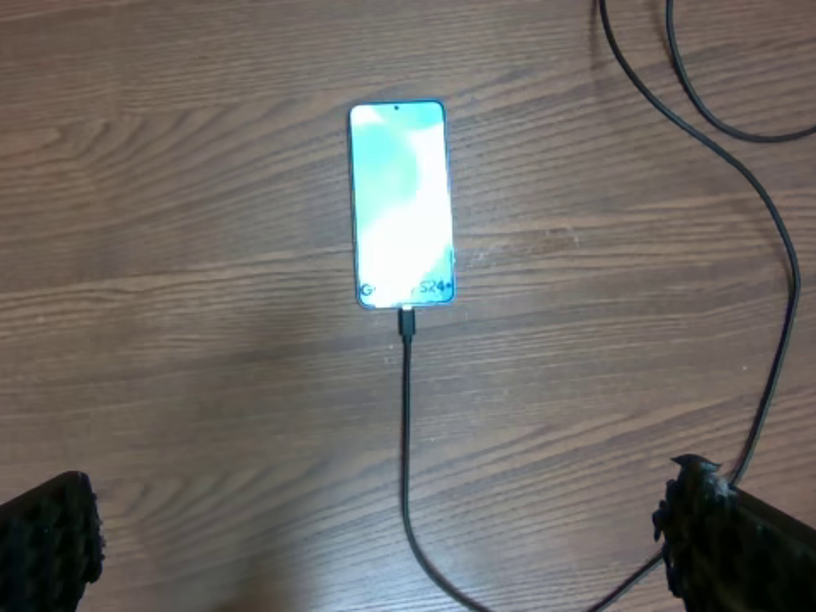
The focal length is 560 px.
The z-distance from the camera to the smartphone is 42.6 cm.
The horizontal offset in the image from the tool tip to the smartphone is 2.9 cm right.
